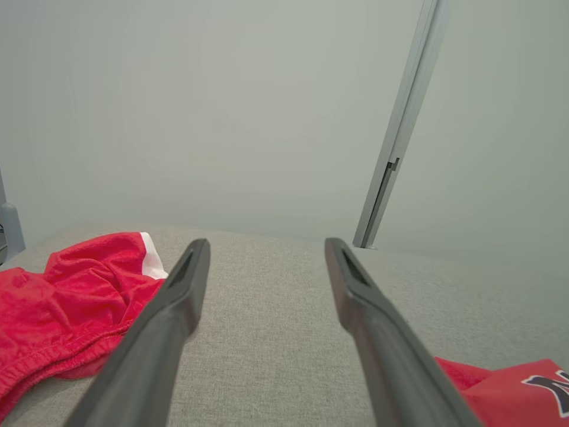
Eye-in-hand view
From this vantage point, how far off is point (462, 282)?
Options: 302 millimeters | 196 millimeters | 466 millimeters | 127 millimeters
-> 466 millimeters
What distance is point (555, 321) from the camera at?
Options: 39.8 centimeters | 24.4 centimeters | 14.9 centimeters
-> 39.8 centimeters
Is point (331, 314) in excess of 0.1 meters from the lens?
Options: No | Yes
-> Yes
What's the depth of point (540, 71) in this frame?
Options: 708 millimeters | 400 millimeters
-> 708 millimeters
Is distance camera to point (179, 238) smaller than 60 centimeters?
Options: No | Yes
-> Yes
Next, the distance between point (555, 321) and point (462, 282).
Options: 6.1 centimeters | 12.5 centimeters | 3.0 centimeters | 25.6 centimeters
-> 12.5 centimeters
